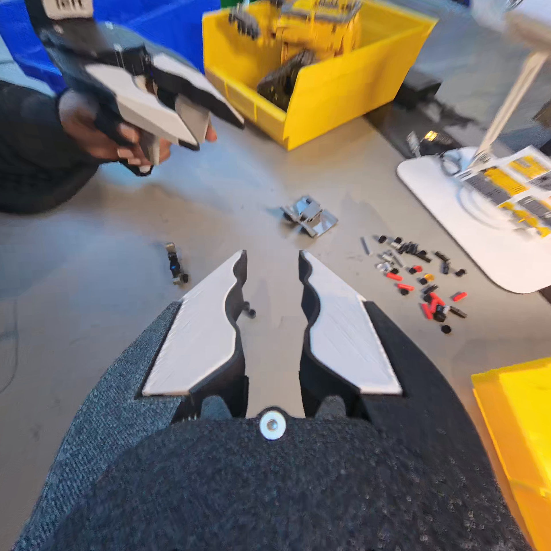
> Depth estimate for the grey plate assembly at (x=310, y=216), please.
~10.9 inches
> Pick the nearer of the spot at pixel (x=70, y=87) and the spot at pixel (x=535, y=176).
The spot at pixel (x=70, y=87)
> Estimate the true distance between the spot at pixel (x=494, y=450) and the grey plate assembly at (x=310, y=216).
~10.3 inches
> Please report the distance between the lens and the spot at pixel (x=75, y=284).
~9.3 inches
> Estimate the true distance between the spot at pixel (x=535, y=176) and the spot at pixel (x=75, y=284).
~24.4 inches
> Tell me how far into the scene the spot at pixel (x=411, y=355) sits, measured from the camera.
~2.8 inches
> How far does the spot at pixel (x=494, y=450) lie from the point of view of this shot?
~7.0 inches
